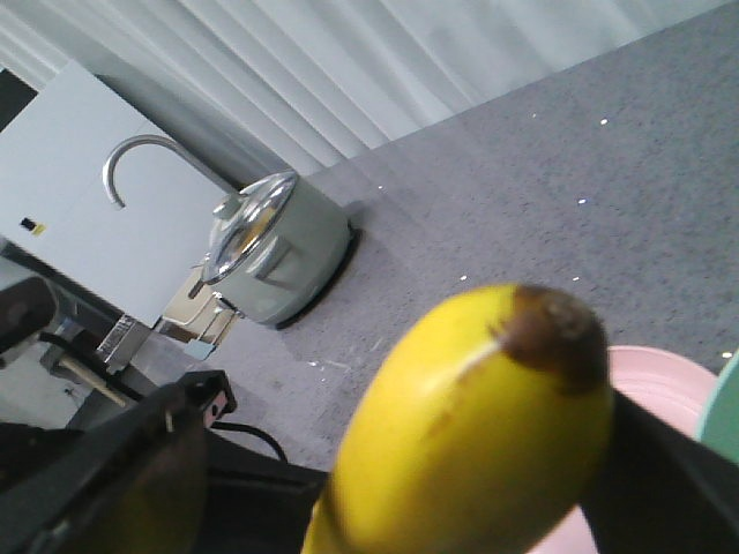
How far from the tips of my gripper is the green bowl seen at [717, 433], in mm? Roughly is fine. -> 187 mm.
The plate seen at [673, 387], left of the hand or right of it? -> Right.
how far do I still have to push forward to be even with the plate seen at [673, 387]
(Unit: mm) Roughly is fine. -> 204 mm.
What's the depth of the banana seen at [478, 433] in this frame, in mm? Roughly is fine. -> 78 mm.
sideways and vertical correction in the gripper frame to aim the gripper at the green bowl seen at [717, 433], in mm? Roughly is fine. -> 140 mm to the right, 76 mm down.
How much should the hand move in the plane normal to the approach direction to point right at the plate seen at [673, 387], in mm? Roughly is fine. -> 183 mm to the right, 122 mm down.
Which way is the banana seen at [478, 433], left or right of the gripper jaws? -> Right.
